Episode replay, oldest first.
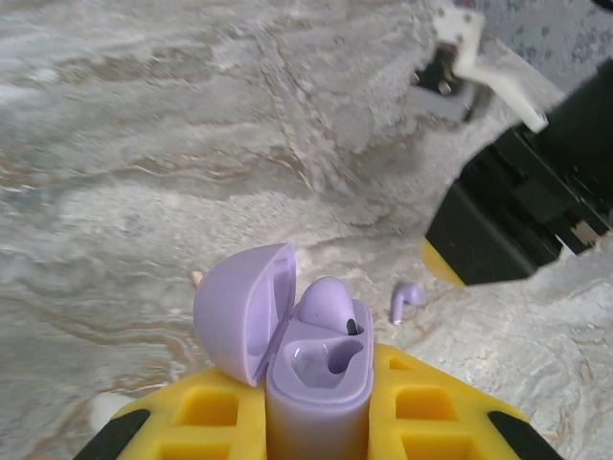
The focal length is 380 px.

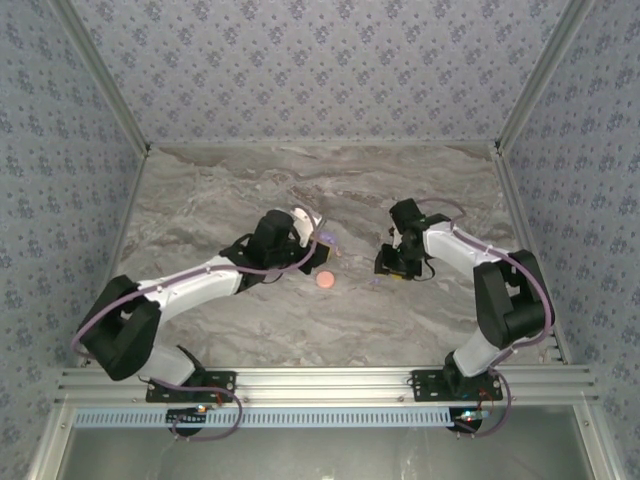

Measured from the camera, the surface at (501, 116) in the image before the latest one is 41.4 centimetres away.
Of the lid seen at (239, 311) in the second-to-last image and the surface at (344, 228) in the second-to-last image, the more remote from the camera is the surface at (344, 228) in the second-to-last image.
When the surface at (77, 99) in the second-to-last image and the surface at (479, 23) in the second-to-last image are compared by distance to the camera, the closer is the surface at (479, 23) in the second-to-last image.
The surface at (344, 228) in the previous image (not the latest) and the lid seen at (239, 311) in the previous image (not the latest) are 21.9 centimetres apart.
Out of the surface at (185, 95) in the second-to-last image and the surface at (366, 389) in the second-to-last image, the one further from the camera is the surface at (185, 95) in the second-to-last image.
